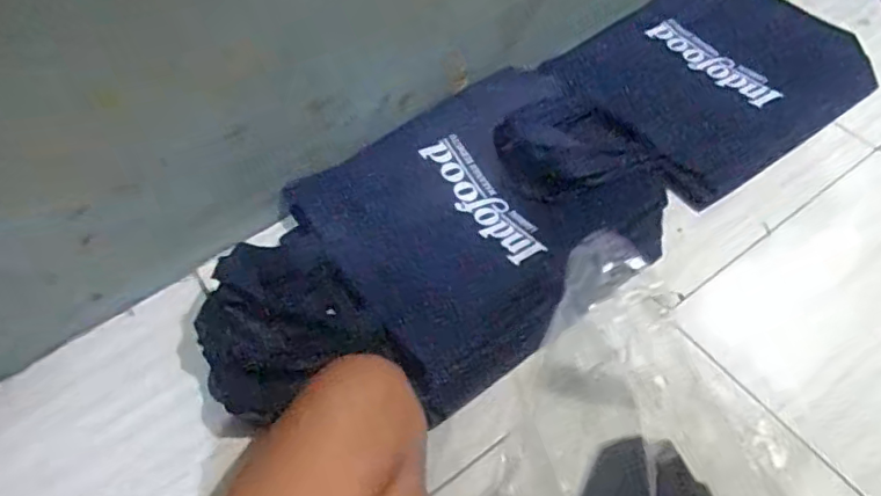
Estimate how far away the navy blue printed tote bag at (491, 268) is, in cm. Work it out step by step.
Endpoints: (382, 328), (636, 135)
Actual size: about 38.2 cm
Apparent size = sqrt((636 - 382)^2 + (328 - 135)^2) = 319 px
Focal length: about 650 px
Distance from the camera = focal length * actual size / apparent size = 650 * 38.2 / 319 = 77.8 cm
